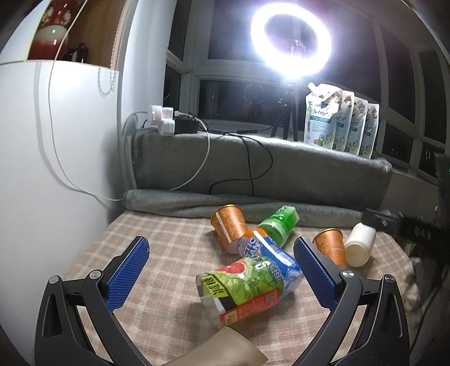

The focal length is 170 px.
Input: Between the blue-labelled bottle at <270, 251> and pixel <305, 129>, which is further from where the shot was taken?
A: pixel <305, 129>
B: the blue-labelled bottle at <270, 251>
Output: A: pixel <305, 129>
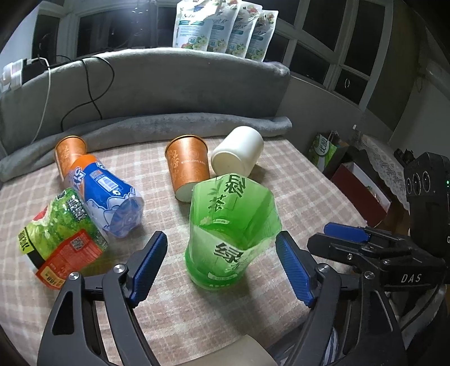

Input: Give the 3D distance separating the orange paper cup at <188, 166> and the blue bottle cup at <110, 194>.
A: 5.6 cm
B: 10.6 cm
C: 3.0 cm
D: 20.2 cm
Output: B: 10.6 cm
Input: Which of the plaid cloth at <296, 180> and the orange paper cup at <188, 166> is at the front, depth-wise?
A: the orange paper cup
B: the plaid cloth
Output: A: the orange paper cup
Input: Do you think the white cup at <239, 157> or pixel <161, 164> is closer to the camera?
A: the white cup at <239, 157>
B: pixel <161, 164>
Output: A: the white cup at <239, 157>
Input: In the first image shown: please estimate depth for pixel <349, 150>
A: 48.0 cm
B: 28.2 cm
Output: A: 48.0 cm
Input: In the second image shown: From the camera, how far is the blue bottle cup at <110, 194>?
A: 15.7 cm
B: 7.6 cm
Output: A: 15.7 cm
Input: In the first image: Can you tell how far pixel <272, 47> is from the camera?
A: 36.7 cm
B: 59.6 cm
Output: A: 36.7 cm
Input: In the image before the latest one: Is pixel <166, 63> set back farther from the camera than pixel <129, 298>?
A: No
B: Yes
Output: B: Yes
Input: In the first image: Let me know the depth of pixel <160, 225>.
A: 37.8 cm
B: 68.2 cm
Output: A: 37.8 cm
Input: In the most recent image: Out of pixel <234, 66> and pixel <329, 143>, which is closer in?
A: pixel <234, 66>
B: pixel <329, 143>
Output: A: pixel <234, 66>
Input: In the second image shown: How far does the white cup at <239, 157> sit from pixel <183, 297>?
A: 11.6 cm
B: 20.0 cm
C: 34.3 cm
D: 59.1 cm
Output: B: 20.0 cm
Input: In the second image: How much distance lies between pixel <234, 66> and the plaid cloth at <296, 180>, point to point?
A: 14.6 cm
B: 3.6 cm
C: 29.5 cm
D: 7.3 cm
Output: C: 29.5 cm
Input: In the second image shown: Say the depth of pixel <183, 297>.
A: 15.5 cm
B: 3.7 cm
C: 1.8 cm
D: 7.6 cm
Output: A: 15.5 cm
